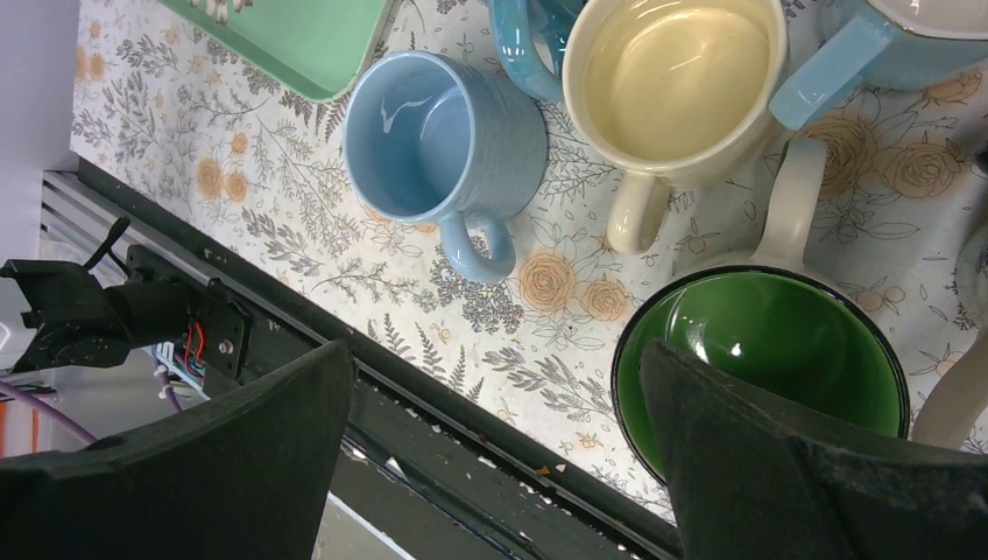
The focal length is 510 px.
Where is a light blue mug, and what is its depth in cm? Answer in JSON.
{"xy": [444, 127], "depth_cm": 35.1}
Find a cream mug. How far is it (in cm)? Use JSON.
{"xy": [674, 64], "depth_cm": 28.3}
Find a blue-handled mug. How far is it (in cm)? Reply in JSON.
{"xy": [540, 81], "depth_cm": 23.9}
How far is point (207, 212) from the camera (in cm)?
49.1
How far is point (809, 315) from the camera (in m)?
0.26
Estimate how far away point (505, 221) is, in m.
0.35
